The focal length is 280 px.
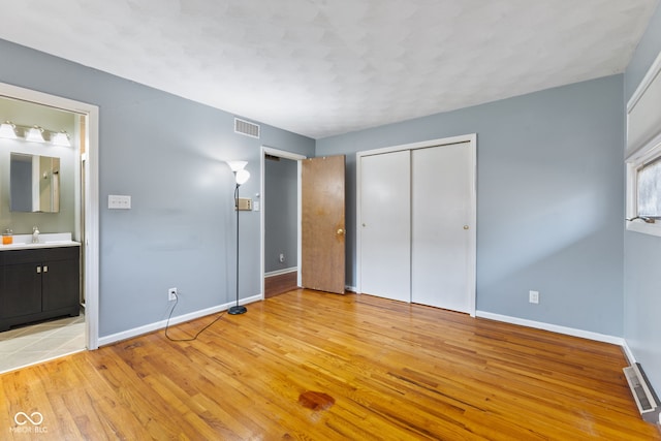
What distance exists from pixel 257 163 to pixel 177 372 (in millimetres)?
2540

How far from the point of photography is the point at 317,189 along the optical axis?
4328 mm

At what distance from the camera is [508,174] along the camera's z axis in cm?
302

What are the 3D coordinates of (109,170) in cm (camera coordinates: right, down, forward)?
(-195, -44, 251)

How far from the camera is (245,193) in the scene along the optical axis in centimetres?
364

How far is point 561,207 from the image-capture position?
107 inches

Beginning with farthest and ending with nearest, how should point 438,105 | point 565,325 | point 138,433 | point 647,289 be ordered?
point 438,105 > point 565,325 > point 647,289 > point 138,433

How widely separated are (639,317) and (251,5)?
3340 millimetres

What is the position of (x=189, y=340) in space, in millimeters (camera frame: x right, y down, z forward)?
(-1298, 1103, 2621)

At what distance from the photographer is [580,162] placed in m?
2.64

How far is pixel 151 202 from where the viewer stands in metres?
2.78

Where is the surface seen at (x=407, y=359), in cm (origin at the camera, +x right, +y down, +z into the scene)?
(61, 111, 227)

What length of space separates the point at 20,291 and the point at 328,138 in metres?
4.06

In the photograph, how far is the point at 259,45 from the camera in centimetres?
209

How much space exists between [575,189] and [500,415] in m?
2.19

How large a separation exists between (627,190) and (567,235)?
563 millimetres

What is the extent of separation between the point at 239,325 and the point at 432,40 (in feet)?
10.0

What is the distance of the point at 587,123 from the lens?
2615mm

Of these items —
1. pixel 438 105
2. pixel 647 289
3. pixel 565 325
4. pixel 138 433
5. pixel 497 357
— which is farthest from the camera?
pixel 438 105

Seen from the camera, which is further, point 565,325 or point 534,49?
point 565,325

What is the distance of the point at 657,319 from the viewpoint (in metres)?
1.68

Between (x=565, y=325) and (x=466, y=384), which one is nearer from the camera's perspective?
(x=466, y=384)
